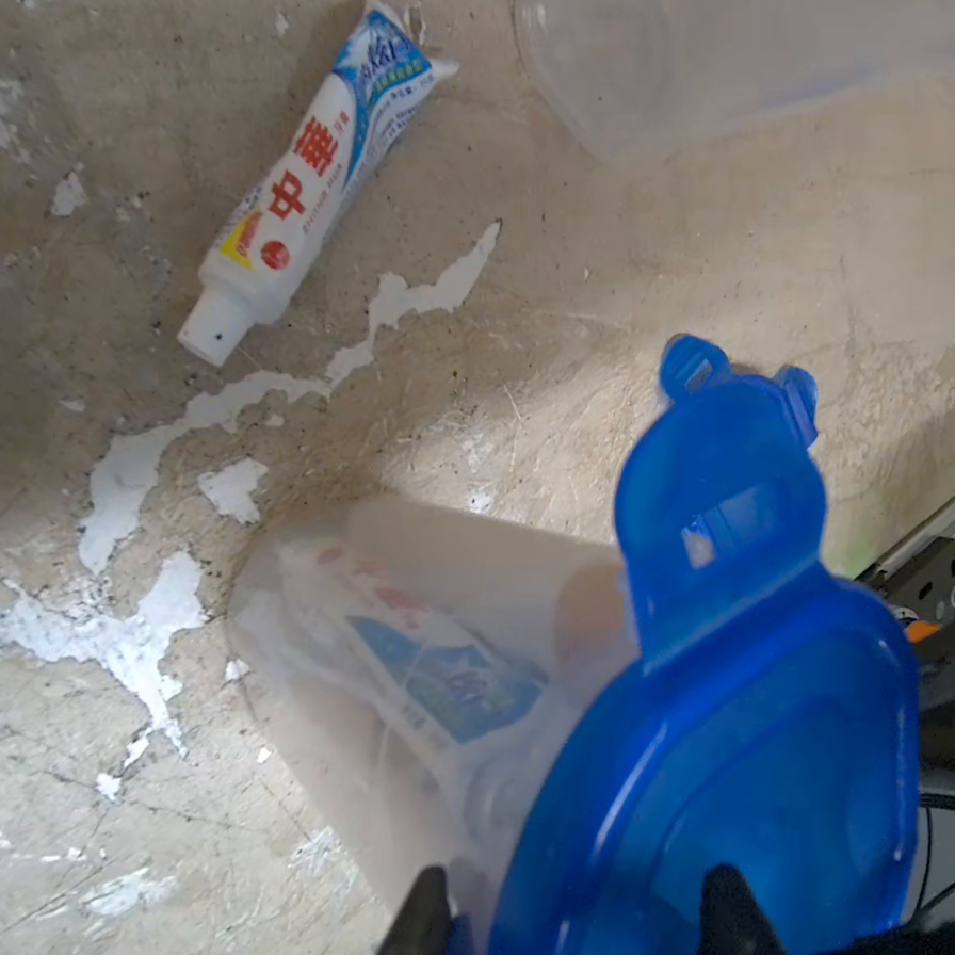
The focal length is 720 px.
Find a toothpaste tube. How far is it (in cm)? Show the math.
Pixel: (385, 77)
Edges: (205, 358), (411, 37)
Apparent size = sqrt((411 - 205)^2 + (358 - 37)^2) = 381 px
Real size ≈ 9.1 cm
Depth = focal length * real size / apparent size = 720 * 9.1 / 381 = 17.2 cm
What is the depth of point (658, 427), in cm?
7.8
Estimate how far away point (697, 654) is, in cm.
8.4
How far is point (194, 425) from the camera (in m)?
0.177
